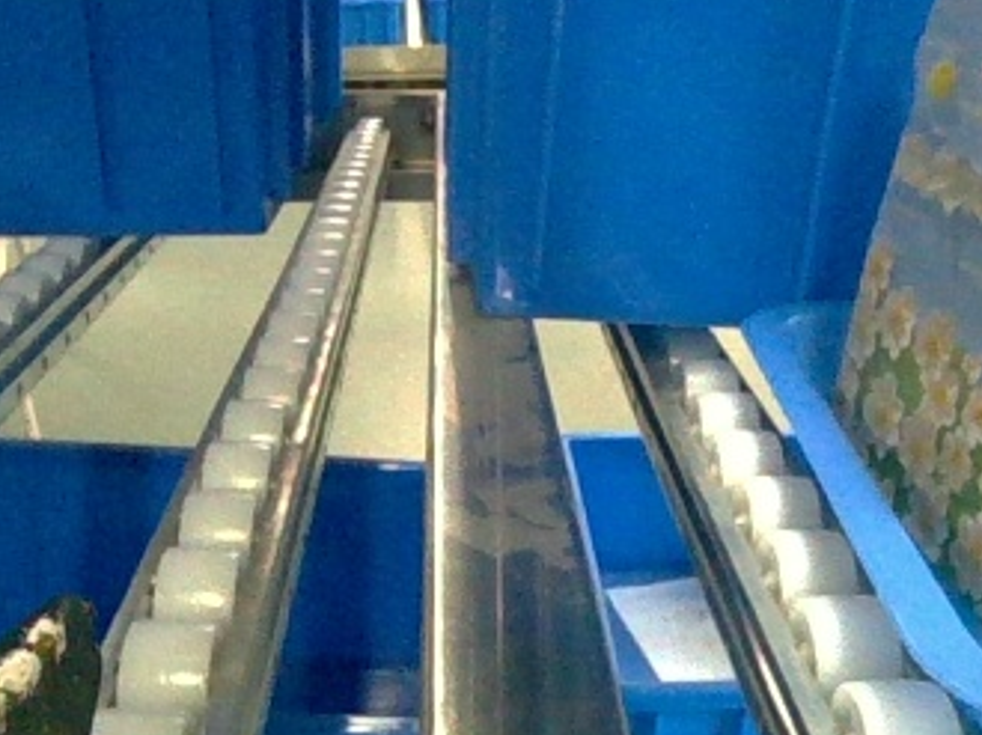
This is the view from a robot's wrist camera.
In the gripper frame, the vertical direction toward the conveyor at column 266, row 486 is down.
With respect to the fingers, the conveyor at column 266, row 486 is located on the left.
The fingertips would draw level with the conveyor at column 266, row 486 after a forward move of 23.9 cm.
